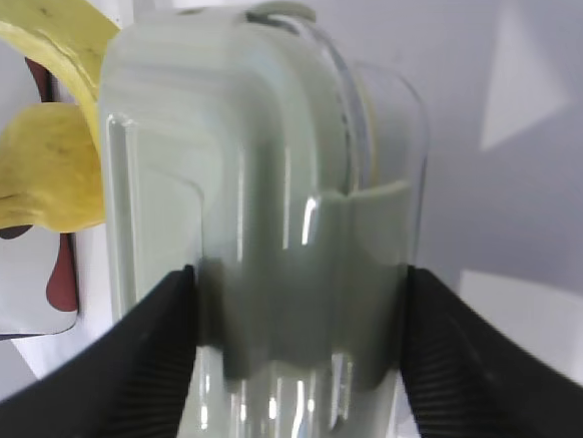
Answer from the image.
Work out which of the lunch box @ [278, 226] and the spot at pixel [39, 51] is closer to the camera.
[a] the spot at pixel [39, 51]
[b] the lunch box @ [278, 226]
[b] the lunch box @ [278, 226]
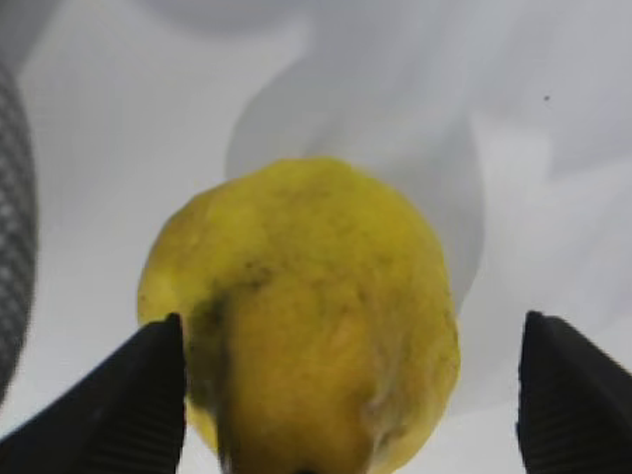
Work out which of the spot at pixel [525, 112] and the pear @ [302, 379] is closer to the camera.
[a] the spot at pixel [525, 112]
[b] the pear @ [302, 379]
[b] the pear @ [302, 379]
